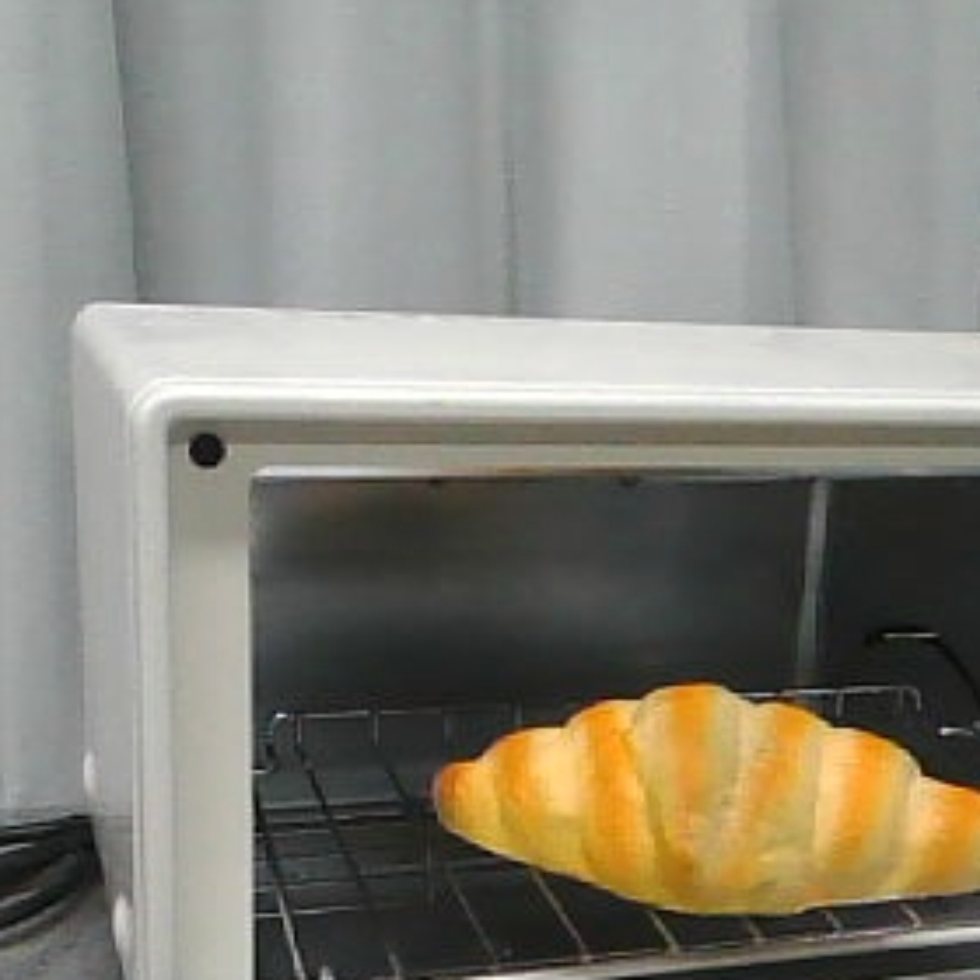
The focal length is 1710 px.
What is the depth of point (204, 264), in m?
0.70
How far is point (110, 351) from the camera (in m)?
0.46
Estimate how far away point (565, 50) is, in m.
0.72
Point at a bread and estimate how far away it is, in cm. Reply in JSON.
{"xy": [691, 799], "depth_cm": 43.6}
